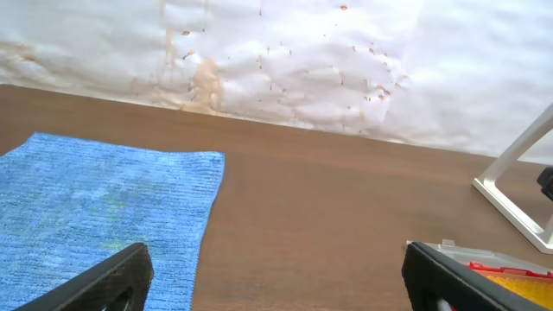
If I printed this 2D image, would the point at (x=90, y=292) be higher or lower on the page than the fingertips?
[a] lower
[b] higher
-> a
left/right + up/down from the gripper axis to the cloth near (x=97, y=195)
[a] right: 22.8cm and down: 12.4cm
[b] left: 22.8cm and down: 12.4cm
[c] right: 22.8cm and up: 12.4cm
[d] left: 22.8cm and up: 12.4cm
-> b
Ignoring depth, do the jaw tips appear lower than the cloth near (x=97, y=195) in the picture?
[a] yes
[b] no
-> a
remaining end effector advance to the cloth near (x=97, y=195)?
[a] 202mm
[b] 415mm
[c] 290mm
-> a
